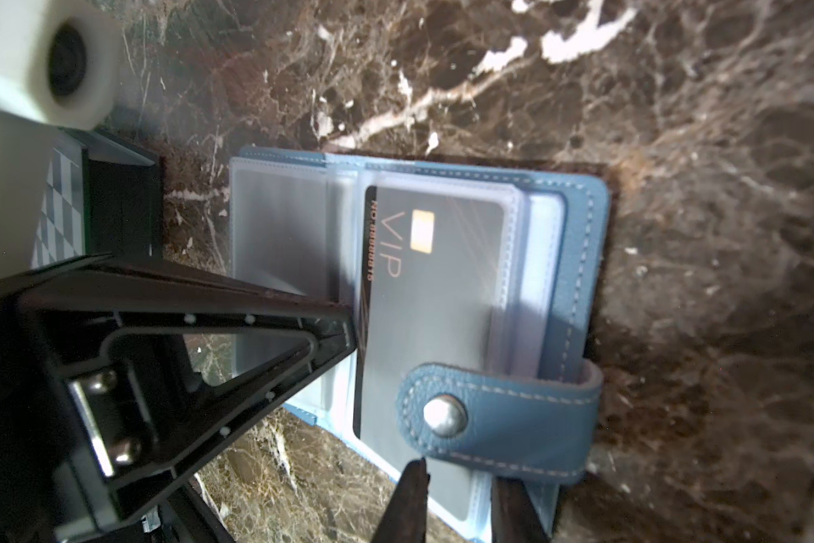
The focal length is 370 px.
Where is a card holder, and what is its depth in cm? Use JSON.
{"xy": [579, 245], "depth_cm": 8.6}
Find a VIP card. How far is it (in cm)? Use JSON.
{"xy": [435, 296], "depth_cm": 10.9}
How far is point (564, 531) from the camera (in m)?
0.099
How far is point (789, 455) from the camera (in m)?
0.072
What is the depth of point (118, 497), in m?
0.100
